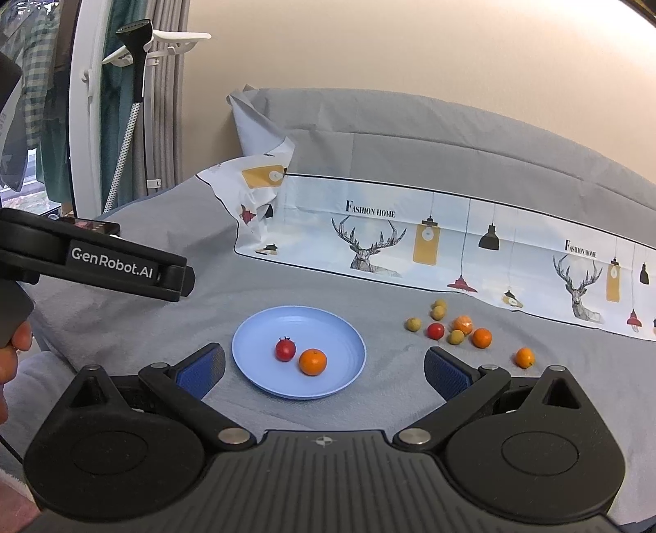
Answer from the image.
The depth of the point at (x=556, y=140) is 0.586 m.
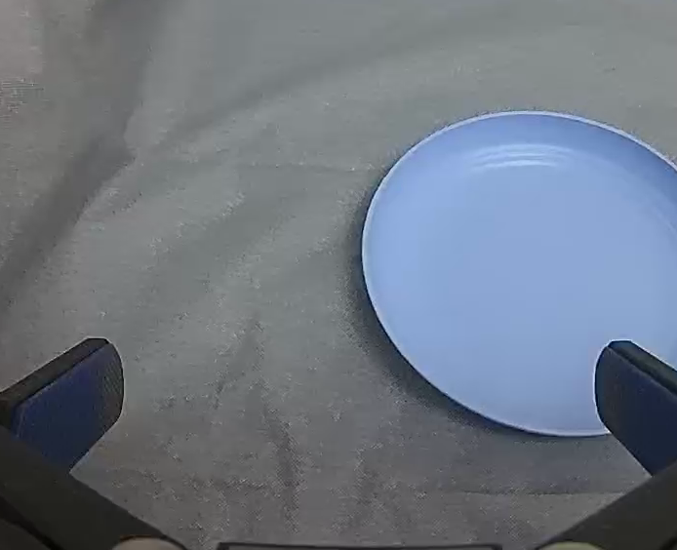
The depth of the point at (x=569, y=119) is 0.395 m.
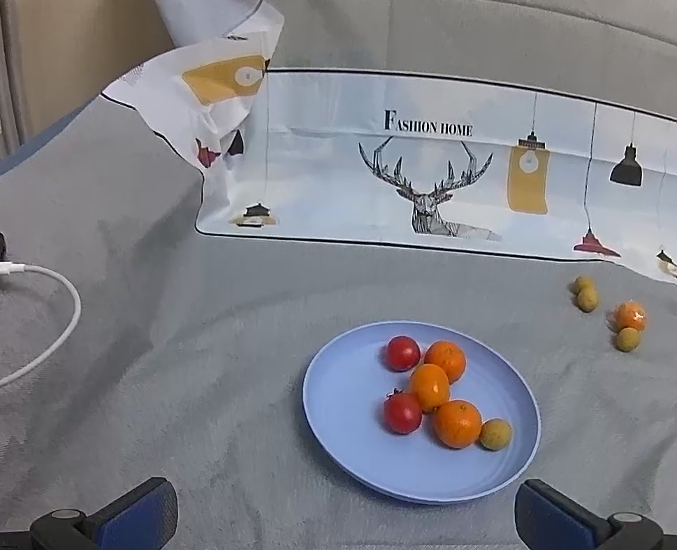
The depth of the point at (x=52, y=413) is 0.282 m.
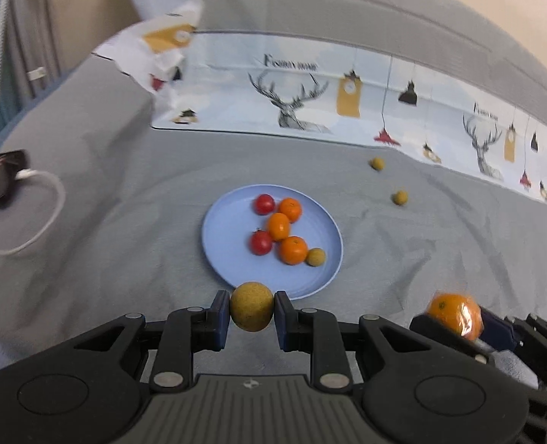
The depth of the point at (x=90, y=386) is 0.047 m.
